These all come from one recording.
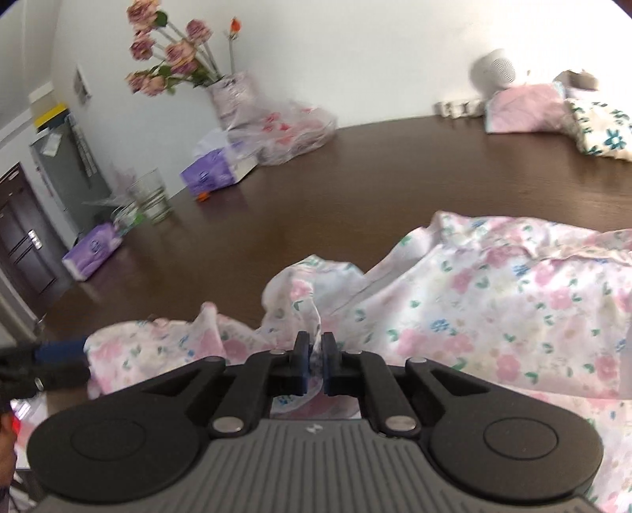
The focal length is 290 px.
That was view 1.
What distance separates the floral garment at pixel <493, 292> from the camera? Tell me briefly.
15 centimeters, roughly.
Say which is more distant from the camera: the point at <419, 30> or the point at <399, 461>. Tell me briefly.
That would be the point at <419, 30>.
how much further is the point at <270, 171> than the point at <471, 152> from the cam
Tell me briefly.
About 21 centimeters further away.
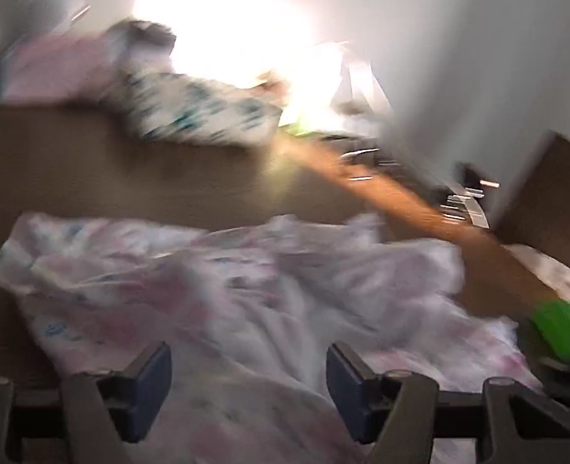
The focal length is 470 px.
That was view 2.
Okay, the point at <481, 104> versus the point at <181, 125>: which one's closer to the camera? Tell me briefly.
The point at <181, 125> sits closer.
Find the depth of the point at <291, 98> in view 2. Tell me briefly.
73 centimeters or so.
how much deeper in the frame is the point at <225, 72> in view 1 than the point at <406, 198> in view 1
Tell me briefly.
Roughly 35 centimeters.
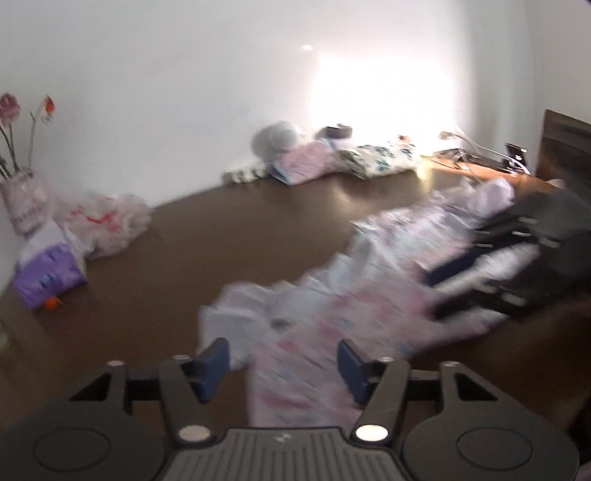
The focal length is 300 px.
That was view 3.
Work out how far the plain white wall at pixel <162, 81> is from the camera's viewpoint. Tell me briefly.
I'd say 61 centimeters.
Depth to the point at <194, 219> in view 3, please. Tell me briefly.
It's 58 centimeters away.
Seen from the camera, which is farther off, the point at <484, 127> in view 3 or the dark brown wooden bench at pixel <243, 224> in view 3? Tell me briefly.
the point at <484, 127> in view 3
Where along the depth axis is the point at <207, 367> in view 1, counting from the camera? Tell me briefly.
Its depth is about 8 centimeters.
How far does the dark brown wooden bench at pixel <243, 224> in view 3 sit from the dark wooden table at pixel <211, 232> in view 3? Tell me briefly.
Looks like 6 centimeters.
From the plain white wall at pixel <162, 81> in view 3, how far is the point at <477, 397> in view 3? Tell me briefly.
I'd say 78 centimeters.
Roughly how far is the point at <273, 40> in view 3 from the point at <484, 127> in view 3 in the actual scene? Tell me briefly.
Looks like 87 centimeters.
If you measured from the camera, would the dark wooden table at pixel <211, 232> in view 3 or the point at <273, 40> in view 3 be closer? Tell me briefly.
The dark wooden table at pixel <211, 232> in view 3, I think.
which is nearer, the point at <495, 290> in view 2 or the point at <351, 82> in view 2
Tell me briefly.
Looks like the point at <495, 290> in view 2.
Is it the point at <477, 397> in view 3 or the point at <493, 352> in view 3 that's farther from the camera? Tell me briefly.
It would be the point at <493, 352> in view 3.
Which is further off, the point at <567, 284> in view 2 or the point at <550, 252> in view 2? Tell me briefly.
The point at <550, 252> in view 2, it's more distant.
